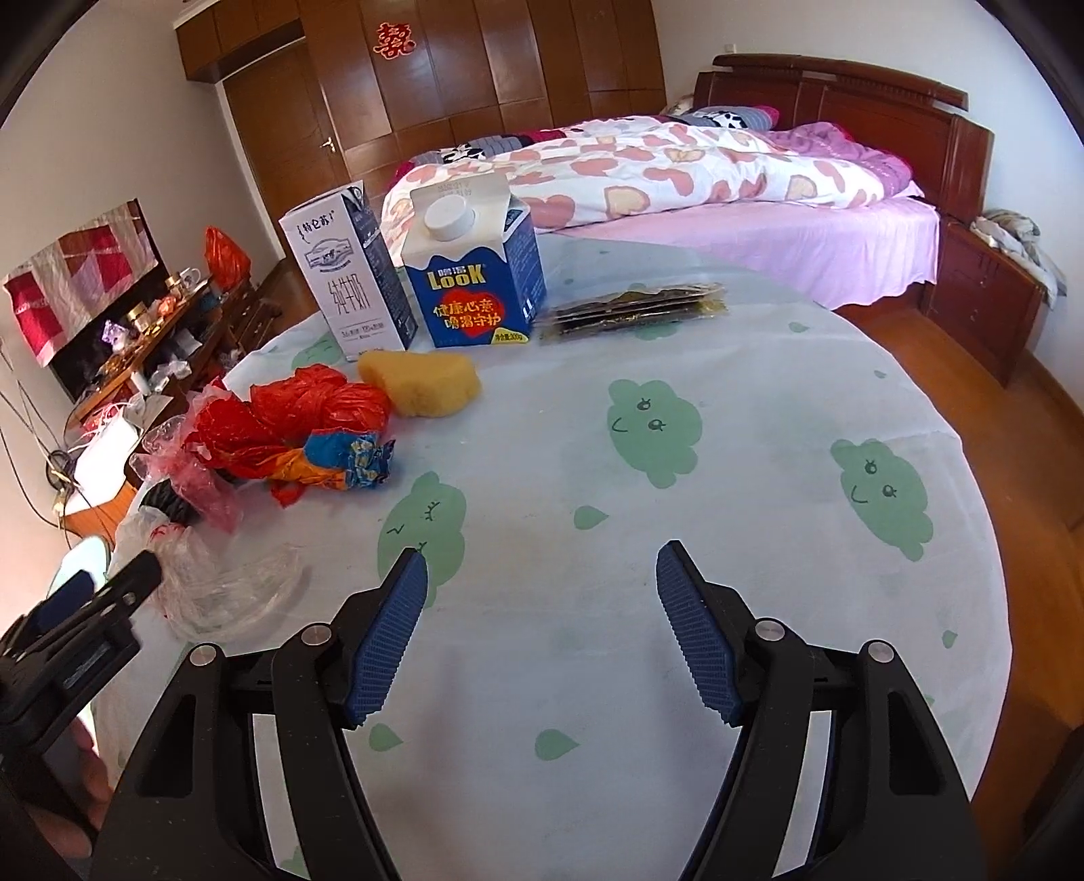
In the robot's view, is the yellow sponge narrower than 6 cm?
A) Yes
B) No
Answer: A
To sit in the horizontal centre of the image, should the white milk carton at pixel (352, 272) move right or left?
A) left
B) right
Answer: B
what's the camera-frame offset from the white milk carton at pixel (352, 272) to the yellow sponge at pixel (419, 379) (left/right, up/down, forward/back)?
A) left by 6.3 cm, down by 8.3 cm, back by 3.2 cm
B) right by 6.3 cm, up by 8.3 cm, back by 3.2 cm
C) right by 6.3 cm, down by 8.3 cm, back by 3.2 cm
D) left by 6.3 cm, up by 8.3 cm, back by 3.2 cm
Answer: C
